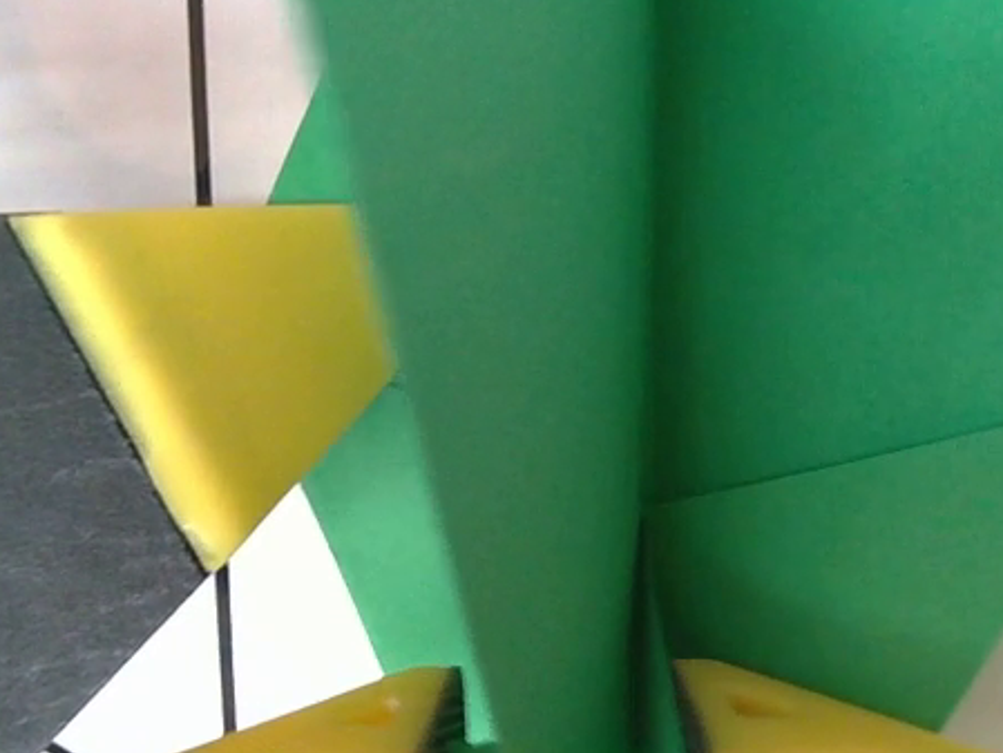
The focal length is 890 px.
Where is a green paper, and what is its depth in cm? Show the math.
Location: (863, 584)
Edge pixels: (894, 453), (953, 706)
Apparent span = √((953 − 894)² + (706 − 453)²) = 260 px
Real span ≈ 2.5 cm
Depth = focal length × real span / apparent span = 890 × 2.5 / 260 = 8.6 cm
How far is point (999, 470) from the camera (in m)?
0.078
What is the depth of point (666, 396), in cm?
9.2
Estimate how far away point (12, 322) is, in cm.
7.3
